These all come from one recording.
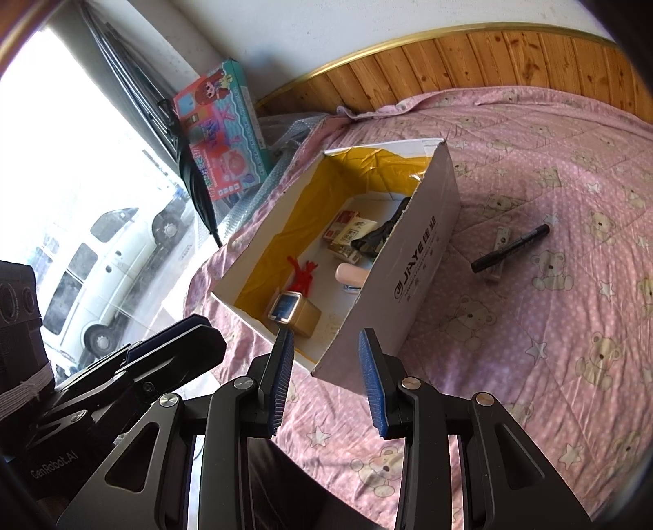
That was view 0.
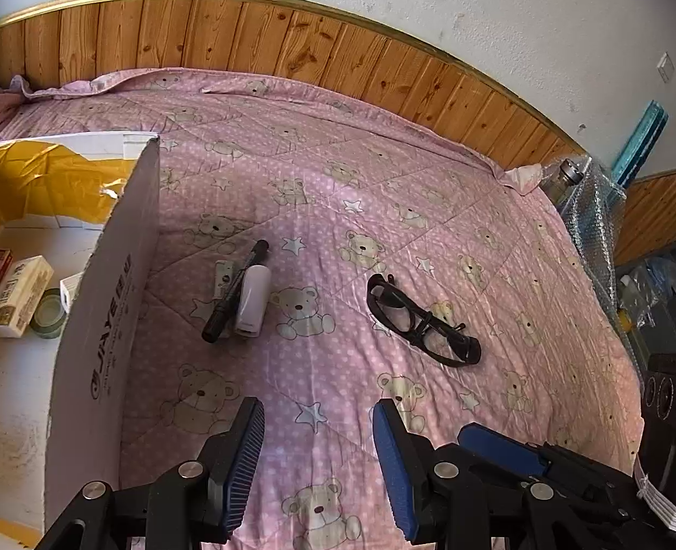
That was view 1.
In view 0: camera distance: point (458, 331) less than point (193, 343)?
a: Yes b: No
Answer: b
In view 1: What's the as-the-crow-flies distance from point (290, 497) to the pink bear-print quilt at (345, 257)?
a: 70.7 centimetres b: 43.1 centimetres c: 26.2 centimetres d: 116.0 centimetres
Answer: c
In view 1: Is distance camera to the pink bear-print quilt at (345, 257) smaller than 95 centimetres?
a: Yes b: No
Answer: a
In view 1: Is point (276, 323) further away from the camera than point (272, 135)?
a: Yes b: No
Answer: b
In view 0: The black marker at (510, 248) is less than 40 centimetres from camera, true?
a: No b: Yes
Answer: b
